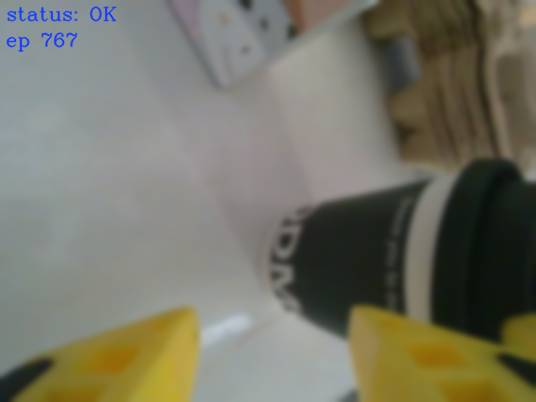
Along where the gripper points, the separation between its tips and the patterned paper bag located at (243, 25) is 9.1 centimetres.
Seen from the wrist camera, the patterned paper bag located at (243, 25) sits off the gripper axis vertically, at 7.9 centimetres up.
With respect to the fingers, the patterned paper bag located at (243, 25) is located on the left.
